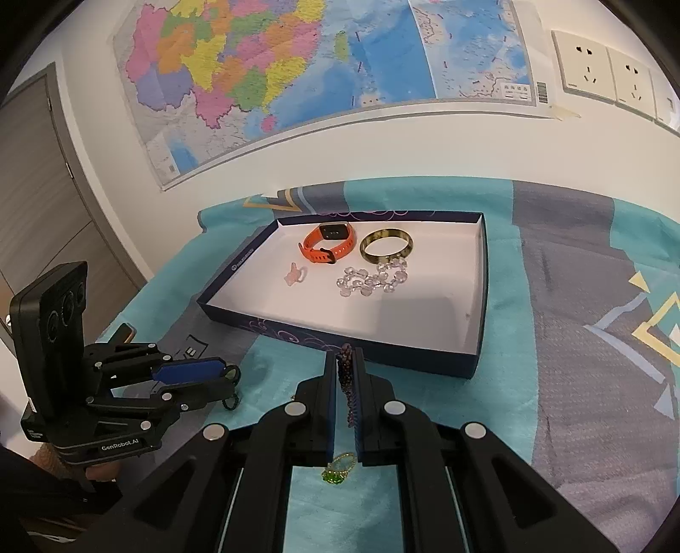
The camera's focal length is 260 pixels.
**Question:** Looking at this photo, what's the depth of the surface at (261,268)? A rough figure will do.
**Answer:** roughly 347 millimeters

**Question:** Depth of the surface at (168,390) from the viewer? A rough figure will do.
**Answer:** roughly 134 millimeters

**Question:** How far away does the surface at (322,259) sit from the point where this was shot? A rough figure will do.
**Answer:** roughly 306 millimeters

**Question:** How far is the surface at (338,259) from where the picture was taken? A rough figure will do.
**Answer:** roughly 308 millimeters

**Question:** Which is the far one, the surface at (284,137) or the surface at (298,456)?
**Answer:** the surface at (284,137)

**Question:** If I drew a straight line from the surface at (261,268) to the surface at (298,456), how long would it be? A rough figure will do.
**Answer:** roughly 310 millimeters

